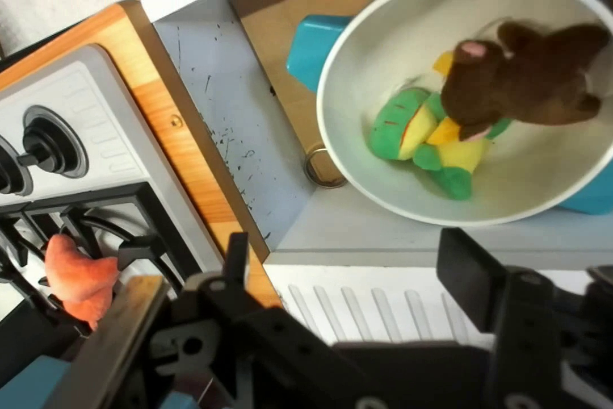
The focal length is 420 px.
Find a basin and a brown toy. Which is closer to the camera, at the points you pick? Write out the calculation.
Basin: pixel (231, 121), depth ~ 25.2 cm
Brown toy: pixel (529, 74), depth ~ 17.8 cm
Depths: 17.8 < 25.2
Closer: brown toy
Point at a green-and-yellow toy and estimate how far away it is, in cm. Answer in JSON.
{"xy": [410, 128], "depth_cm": 22.6}
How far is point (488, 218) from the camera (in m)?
0.214
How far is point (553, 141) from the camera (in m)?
0.203
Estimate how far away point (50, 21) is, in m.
1.058
